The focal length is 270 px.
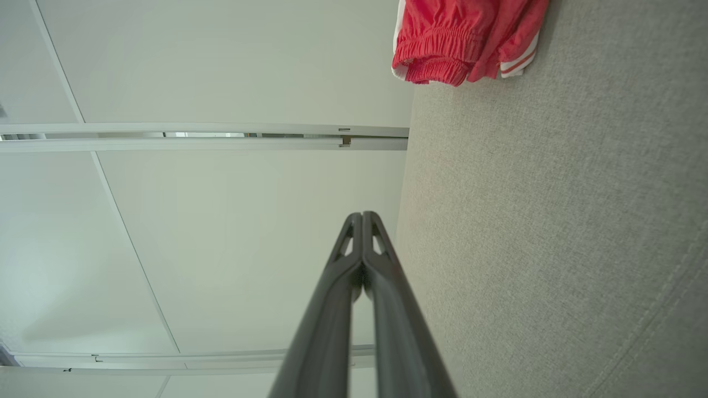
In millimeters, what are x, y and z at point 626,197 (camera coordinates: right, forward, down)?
(153, 147, -1)

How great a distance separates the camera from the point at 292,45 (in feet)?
2.334

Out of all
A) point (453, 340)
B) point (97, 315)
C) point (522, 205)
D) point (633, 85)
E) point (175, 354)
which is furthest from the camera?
point (175, 354)

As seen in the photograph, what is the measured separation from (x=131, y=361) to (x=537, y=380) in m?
1.635

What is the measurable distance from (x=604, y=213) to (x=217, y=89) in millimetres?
855

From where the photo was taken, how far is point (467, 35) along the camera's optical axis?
0.188 metres

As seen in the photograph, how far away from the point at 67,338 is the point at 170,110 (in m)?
1.179

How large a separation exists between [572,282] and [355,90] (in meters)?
0.712

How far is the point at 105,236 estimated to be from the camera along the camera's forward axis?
89.5 centimetres

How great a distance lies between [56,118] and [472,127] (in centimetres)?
110.0

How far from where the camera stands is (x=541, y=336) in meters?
0.209

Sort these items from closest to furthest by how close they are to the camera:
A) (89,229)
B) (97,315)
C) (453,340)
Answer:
(453,340), (89,229), (97,315)

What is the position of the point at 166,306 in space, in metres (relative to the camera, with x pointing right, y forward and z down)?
(-0.741, 1.060, 0.428)

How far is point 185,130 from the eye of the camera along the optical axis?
0.782 metres

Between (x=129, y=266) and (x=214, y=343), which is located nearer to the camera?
(x=129, y=266)

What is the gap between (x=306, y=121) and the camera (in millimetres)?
811

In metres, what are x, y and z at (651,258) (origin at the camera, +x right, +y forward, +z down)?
(0.160, 0.139, 0.032)

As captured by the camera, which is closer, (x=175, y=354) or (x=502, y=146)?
(x=502, y=146)

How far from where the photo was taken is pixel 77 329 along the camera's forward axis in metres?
1.094

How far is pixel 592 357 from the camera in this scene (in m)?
0.173

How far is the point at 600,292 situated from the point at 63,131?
1177 millimetres

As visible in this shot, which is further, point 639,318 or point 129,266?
point 129,266

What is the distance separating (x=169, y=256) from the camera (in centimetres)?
95.4
